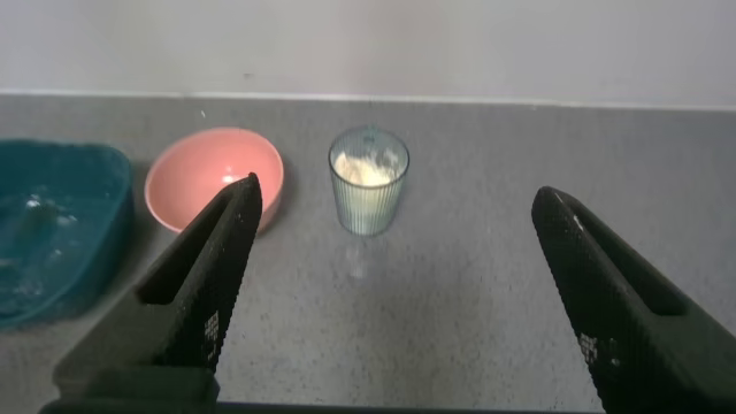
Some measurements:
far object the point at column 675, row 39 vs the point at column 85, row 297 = the point at column 675, row 39
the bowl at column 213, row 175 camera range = 46.4 centimeters
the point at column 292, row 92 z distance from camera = 57.9 centimeters
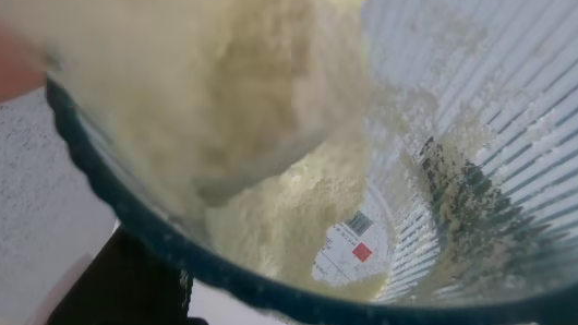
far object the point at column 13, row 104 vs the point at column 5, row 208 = the point at column 5, row 208
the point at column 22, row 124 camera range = 21.2 centimeters
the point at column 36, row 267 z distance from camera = 39.7 centimeters
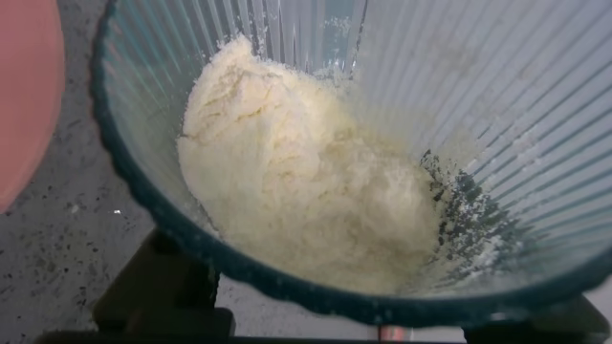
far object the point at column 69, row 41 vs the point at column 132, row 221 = the point at column 132, row 221
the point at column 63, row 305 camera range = 15.3 centimeters
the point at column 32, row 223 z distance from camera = 14.1 centimeters
